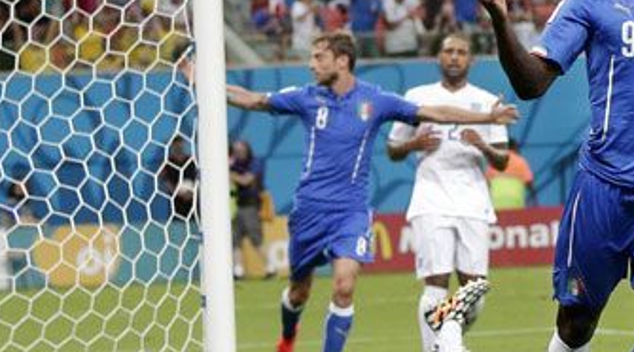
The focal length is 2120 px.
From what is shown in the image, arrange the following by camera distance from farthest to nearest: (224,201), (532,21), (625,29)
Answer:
(532,21) → (224,201) → (625,29)

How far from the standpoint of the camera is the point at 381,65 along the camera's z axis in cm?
2857

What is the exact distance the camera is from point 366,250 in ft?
44.8

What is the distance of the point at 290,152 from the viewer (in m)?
28.5

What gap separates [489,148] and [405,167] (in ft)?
49.4

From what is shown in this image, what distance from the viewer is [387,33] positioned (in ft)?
95.5

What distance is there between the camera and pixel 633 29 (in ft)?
26.6

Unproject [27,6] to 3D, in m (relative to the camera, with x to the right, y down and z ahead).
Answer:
(-2.83, -1.66, 20.58)

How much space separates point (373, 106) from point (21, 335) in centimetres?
638

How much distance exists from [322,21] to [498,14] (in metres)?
22.4

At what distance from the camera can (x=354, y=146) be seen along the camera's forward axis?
44.9 feet

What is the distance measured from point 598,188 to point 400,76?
20460 millimetres

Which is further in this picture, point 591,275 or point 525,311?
point 525,311

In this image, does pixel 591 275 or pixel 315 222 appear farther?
pixel 315 222

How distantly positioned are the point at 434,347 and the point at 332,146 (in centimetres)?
346

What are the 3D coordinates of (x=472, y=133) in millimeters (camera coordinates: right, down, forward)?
(1012, -278, 13890)

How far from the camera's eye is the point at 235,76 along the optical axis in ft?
90.9

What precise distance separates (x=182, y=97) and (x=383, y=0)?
14.9 metres

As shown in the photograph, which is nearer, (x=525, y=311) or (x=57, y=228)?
(x=525, y=311)

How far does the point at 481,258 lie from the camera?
14.1m

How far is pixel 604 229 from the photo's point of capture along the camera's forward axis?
8.16 meters

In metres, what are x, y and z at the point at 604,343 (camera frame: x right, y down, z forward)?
(2.28, 1.33, 16.96)

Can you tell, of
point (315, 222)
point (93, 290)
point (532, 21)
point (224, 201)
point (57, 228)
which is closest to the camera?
point (224, 201)
